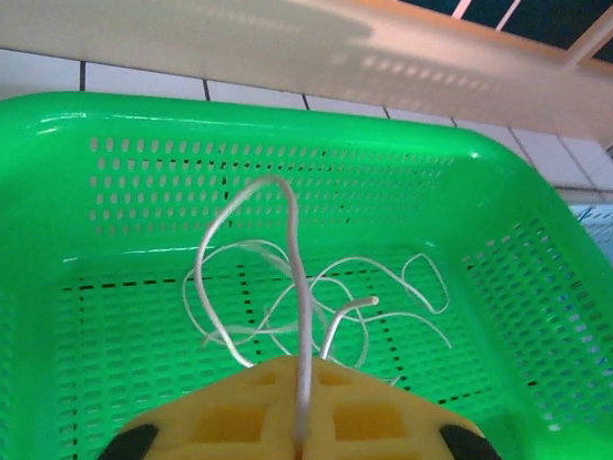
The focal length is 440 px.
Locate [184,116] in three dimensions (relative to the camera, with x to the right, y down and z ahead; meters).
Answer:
(-0.062, -0.057, 0.217)

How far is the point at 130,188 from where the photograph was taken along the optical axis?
234 mm

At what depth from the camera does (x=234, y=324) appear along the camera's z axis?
26.5 centimetres

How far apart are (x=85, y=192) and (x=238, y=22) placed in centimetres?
20.6

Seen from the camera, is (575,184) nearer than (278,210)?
No

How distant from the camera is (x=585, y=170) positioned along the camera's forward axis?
23.34 inches

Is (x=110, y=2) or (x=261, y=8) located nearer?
(x=110, y=2)

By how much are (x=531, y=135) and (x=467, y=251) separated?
31.5cm

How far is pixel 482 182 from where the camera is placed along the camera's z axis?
1.087 feet

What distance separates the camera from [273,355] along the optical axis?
0.264 metres

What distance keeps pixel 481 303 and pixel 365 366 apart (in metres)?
0.119

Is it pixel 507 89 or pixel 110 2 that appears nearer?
pixel 110 2

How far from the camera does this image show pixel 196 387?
9.34 inches

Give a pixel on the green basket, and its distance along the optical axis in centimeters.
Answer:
(267, 116), 24.0 centimeters

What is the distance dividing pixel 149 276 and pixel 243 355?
0.240 ft

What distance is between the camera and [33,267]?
0.700 feet

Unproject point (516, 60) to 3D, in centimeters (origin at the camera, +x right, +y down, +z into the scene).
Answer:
(22.3, -18.1, 47.0)

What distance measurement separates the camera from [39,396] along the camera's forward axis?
20.0 centimetres

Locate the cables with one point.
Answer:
(303, 308)
